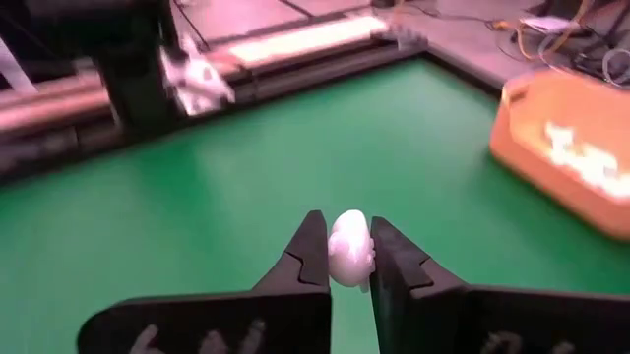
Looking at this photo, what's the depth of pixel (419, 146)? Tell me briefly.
315 mm, roughly.

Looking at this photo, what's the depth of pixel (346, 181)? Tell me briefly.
276 mm, roughly.

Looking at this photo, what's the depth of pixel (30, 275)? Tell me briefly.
203 mm, roughly.

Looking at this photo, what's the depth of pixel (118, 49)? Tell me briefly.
276 mm, roughly.

